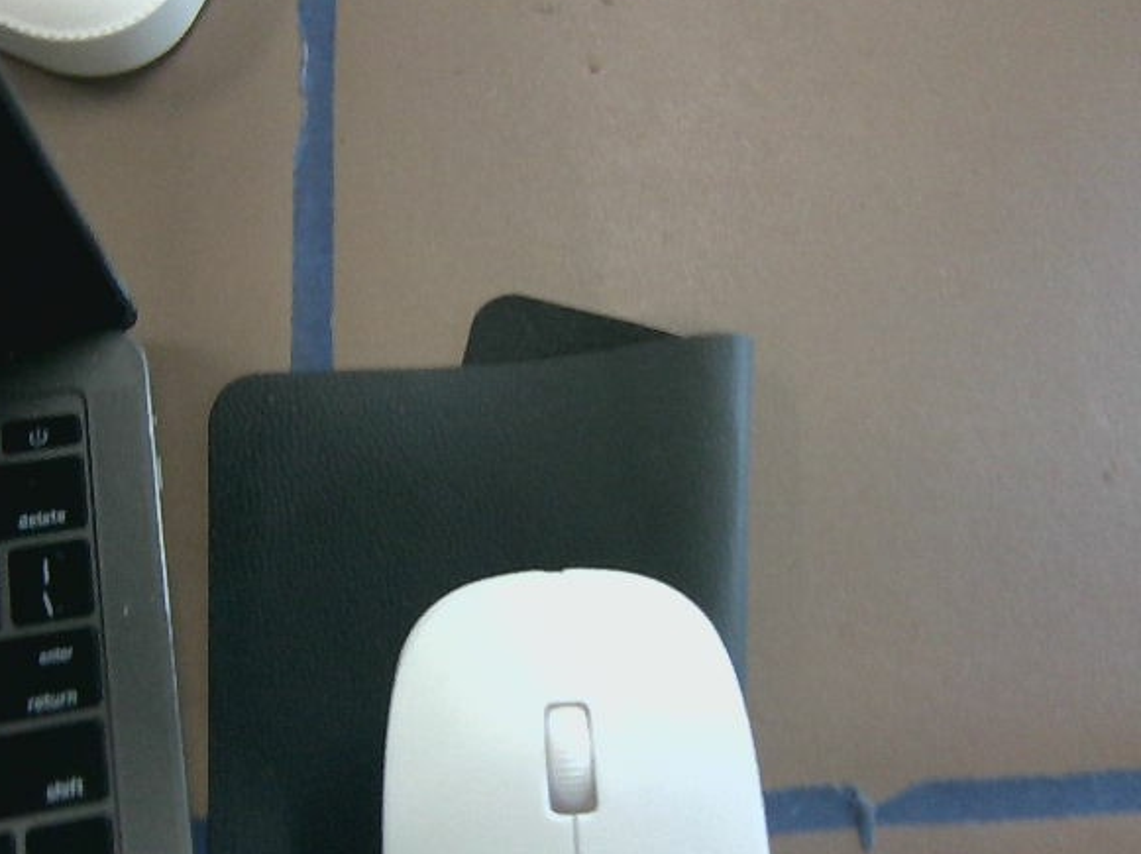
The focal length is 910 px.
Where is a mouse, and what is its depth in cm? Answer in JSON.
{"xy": [572, 774], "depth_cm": 13.9}
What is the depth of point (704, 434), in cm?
22.3
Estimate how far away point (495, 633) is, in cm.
15.0
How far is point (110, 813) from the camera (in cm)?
19.1
